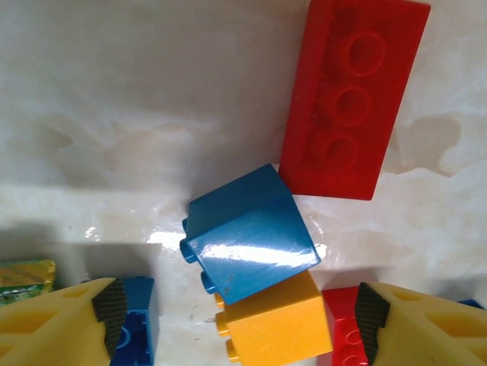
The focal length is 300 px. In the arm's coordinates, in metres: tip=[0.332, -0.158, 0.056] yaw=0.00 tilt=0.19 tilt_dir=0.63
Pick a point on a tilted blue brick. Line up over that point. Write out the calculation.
Tilted blue brick: pixel (251, 244)
Spot straight below the gripper: (236, 273)
Error right in the image: about 0.006 m
Error up in the image: about 0.012 m
Image right, in the arm's axes = (cos(yaw), sin(yaw)) = (cos(0.00), sin(0.00)) = (1.000, 0.000)
Image up, in the arm's axes = (-sin(yaw), cos(yaw)) = (0.000, 1.000)
Move = error right * image right + error up * image up = 0.006 * (1.000, 0.000) + 0.012 * (0.000, 1.000) = (0.006, 0.012) m
Target = tip + move = (0.332, -0.158) + (0.006, 0.012) = (0.338, -0.146) m
Distance to move = sqrt(0.006^2 + 0.012^2) = 0.013 m
Lined up before moving (within 0.02 m)? 0.013 < 0.02, so yes
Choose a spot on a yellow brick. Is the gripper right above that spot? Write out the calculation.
Yellow brick: pixel (273, 323)
Spot straight below the gripper: (236, 273)
Error right in the image: about 0.015 m
Error up in the image: about -0.025 m
Image right, in the arm's axes = (cos(yaw), sin(yaw)) = (cos(0.00), sin(0.00)) = (1.000, 0.000)
Image up, in the arm's axes = (-sin(yaw), cos(yaw)) = (0.000, 1.000)
Move = error right * image right + error up * image up = 0.015 * (1.000, 0.000) + (-0.025) * (0.000, 1.000) = (0.015, -0.025) m
Target = tip + move = (0.332, -0.158) + (0.015, -0.025) = (0.347, -0.183) m
Distance to move = sqrt(0.015^2 + (-0.025)^2) = 0.029 m
Lined up (within 0.02 m)? 0.029 >= 0.02, so no
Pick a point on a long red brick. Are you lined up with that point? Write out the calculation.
Long red brick: pixel (349, 99)
Spot straight below the gripper: (236, 273)
Error right in the image: about 0.039 m
Error up in the image: about 0.058 m
Image right, in the arm's axes = (cos(yaw), sin(yaw)) = (cos(0.00), sin(0.00)) = (1.000, 0.000)
Image up, in the arm's axes = (-sin(yaw), cos(yaw)) = (0.000, 1.000)
Move = error right * image right + error up * image up = 0.039 * (1.000, 0.000) + 0.058 * (0.000, 1.000) = (0.039, 0.058) m
Target = tip + move = (0.332, -0.158) + (0.039, 0.058) = (0.371, -0.100) m
Distance to move = sqrt(0.039^2 + 0.058^2) = 0.070 m
Lined up (within 0.02 m)? 0.070 >= 0.02, so no
